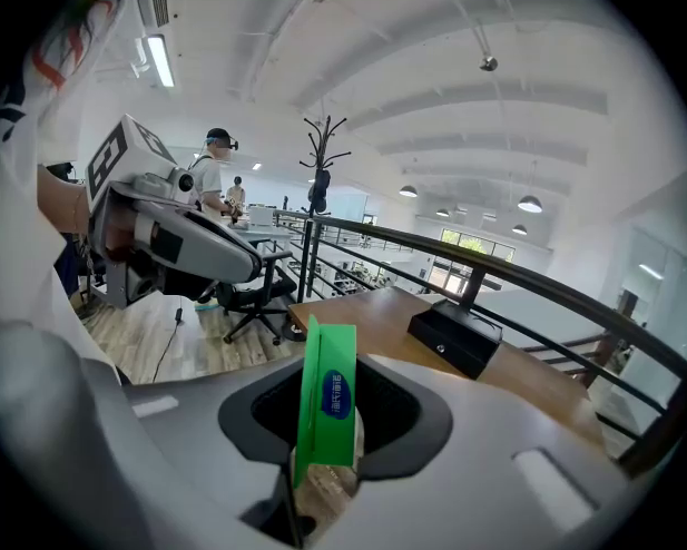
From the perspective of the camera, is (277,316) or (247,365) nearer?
(247,365)

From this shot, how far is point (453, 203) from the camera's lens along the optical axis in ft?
16.413

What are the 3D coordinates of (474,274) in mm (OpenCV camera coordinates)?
(596, -2, 650)

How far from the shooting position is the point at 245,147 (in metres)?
3.229

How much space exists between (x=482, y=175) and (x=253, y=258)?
5.742m

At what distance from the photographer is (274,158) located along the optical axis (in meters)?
3.748

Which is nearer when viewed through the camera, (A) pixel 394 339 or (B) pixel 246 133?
(A) pixel 394 339

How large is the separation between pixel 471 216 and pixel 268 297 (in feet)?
20.864

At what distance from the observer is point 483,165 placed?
9.939ft

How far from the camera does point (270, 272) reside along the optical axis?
3.407ft

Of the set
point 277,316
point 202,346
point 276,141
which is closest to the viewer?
point 202,346

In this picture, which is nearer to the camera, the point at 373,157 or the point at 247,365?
the point at 247,365

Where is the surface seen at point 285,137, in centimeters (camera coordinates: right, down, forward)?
(-143.7, -342.0, 336.6)

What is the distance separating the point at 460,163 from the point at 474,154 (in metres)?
0.593

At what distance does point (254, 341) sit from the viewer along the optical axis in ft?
3.989

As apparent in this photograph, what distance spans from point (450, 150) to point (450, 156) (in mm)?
221

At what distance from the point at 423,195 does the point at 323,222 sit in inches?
229.37

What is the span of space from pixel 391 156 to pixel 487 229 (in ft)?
12.708

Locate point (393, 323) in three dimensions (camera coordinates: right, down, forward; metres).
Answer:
(0.161, 0.156, 0.518)

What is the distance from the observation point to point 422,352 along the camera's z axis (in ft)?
1.312

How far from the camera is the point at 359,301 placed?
2.052 feet

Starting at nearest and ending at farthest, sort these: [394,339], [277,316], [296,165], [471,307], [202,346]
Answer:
1. [394,339]
2. [471,307]
3. [202,346]
4. [277,316]
5. [296,165]

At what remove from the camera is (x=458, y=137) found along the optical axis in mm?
2646
